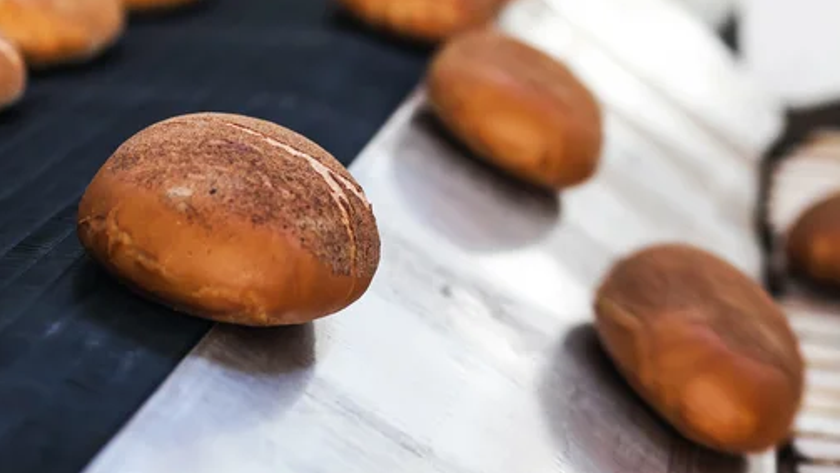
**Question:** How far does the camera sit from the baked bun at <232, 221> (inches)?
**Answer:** 24.9 in

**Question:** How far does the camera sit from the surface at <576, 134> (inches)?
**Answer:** 34.6 in

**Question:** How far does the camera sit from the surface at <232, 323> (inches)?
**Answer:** 25.5 in

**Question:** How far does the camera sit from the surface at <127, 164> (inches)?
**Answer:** 26.1 in

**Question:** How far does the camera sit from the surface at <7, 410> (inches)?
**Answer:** 23.0 in

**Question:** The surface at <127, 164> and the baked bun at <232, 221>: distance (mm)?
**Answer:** 63 mm

